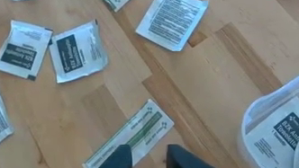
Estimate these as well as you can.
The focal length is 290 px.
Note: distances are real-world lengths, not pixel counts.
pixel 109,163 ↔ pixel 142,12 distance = 231 mm
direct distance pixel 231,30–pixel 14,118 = 226 mm
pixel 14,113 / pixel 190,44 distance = 187 mm
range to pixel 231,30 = 281 mm
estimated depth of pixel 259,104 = 258 mm
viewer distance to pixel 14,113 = 285 mm
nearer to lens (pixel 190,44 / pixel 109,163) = pixel 109,163
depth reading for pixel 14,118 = 284 mm
